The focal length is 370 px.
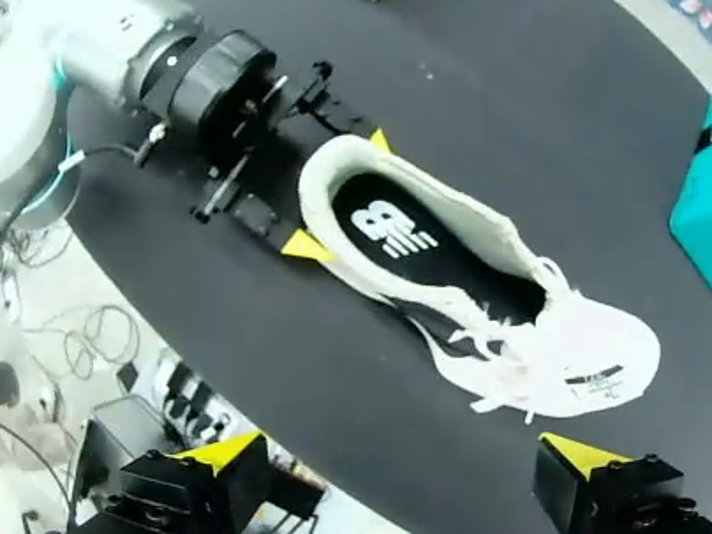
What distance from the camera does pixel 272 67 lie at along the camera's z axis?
7.98 inches

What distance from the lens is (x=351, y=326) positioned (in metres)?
0.30

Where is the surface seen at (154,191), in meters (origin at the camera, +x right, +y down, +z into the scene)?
(-0.201, -0.079, 0.328)

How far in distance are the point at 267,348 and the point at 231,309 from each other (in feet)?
0.15

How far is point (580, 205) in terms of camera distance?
0.31 metres

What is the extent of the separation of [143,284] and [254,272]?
119 mm

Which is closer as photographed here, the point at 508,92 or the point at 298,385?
the point at 298,385

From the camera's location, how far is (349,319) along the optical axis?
0.30 meters

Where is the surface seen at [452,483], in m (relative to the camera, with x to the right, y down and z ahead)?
(0.081, 0.191, 0.283)

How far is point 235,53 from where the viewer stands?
6.75 inches

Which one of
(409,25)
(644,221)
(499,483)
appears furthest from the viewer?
(409,25)

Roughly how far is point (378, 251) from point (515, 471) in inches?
9.20

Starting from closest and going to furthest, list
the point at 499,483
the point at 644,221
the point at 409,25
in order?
the point at 499,483, the point at 644,221, the point at 409,25

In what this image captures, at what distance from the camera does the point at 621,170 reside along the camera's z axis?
0.31 m

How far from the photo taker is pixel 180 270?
1.039 ft

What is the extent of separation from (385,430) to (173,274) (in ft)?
0.77

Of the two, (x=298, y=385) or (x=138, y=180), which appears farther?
(x=138, y=180)

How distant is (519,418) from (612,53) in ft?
1.47

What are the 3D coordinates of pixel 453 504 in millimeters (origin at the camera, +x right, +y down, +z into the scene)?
(84, 215, 280)

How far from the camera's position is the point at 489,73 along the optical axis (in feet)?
1.08

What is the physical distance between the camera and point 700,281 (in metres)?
0.29

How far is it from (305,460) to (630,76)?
0.56m
